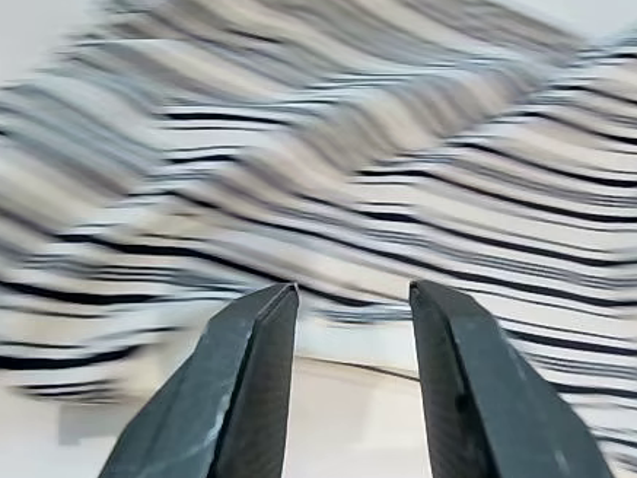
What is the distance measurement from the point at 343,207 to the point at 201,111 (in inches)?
2.66

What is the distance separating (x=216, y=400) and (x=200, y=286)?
9.4 cm

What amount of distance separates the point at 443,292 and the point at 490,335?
17 mm

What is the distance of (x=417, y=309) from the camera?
9.0cm

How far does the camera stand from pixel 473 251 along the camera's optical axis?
174 millimetres

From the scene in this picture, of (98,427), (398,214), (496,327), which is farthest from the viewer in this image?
(398,214)

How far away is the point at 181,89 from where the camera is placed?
0.189 m

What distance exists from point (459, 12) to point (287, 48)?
9.6 cm

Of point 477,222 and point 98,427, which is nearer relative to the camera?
point 98,427

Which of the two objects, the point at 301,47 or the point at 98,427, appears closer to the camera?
the point at 98,427

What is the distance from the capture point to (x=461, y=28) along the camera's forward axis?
0.228m

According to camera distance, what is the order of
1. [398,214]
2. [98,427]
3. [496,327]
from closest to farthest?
[496,327] → [98,427] → [398,214]

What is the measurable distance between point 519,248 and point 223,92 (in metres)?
0.138

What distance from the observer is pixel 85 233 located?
152 mm

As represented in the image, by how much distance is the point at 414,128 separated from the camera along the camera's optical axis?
0.194 m

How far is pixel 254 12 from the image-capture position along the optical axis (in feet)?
0.705

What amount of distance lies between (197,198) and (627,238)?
180 mm

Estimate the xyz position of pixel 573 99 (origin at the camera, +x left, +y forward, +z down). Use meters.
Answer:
(-0.126, 0.212, -0.069)

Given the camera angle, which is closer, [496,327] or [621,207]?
[496,327]

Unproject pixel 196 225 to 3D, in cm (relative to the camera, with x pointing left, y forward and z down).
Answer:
(4.2, 16.0, -0.5)

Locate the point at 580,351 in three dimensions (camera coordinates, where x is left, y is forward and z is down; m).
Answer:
(-0.100, 0.159, 0.043)

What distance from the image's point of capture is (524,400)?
0.057 m

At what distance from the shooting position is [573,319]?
0.540 feet
